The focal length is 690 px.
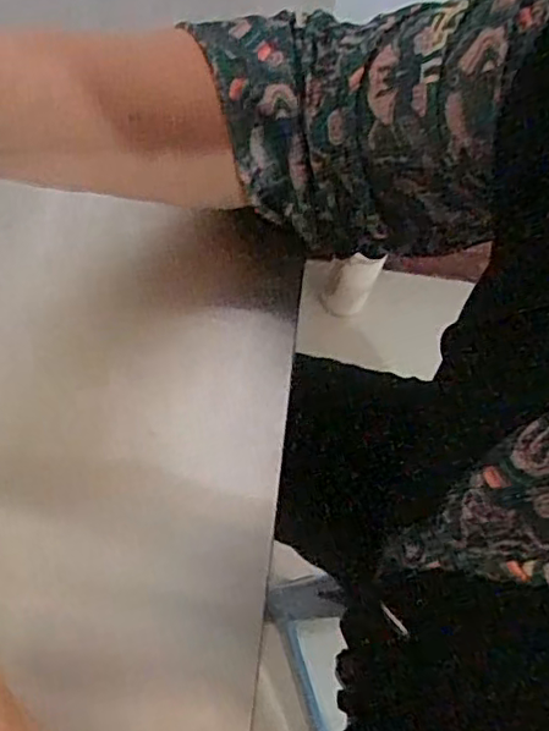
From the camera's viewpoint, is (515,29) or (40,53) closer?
(40,53)

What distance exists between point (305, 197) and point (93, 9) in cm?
27.0

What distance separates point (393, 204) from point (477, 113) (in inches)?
2.93

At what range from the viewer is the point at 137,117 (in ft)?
0.949

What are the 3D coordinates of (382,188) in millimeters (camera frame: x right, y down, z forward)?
(52, -88, 351)

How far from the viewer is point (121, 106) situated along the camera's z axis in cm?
28.1

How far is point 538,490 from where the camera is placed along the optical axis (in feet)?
0.927

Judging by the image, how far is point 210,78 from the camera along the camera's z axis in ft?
1.042

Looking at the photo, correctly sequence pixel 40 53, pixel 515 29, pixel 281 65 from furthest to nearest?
pixel 281 65 > pixel 515 29 > pixel 40 53

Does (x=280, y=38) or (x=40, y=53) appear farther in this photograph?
(x=280, y=38)

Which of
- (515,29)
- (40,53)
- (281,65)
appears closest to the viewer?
(40,53)

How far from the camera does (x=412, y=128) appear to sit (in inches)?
12.26

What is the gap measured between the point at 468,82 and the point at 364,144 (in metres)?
0.055

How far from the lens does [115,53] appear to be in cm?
28.7

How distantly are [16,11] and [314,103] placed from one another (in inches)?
11.09

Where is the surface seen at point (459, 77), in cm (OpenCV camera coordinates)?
(7.4, -11.7, 29.1)

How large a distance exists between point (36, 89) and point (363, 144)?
154 millimetres

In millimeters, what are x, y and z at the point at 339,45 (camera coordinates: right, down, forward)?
(29, -151, 331)

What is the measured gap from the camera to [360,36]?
32.5 centimetres

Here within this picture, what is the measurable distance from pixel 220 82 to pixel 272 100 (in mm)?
27

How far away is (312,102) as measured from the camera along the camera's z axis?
342 mm

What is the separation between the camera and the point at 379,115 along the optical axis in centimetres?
31.7
